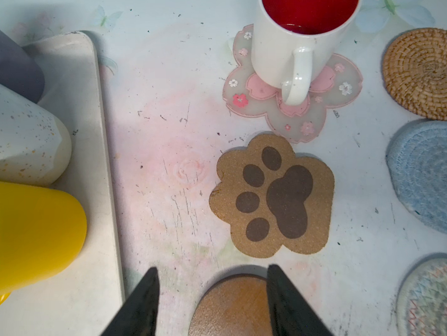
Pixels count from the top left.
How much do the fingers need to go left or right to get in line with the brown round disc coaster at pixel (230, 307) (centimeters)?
Right: 1.9 centimeters.
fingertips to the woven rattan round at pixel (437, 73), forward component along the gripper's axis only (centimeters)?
About 18.8 centimeters.
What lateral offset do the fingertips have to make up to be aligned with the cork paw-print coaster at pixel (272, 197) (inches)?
Right: 2.6 inches.
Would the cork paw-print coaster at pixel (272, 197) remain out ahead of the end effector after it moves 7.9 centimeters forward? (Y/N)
Y.
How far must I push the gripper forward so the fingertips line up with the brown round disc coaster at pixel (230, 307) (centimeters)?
About 5.4 centimeters.
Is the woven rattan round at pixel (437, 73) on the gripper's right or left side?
Right.
